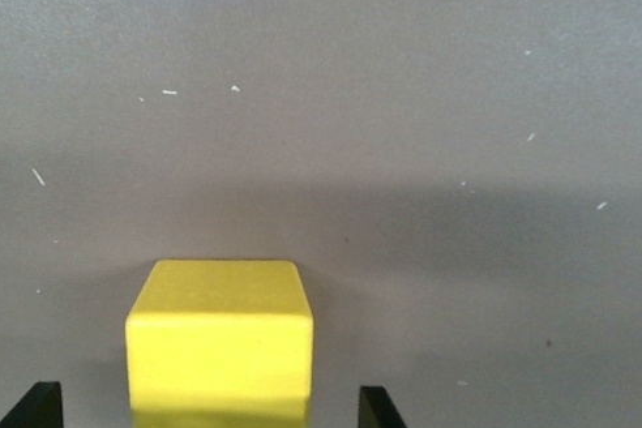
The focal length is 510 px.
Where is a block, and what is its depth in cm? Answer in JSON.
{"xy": [219, 363], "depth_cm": 13.3}
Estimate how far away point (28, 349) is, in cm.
18.8
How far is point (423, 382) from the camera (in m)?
0.187
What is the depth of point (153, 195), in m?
0.173
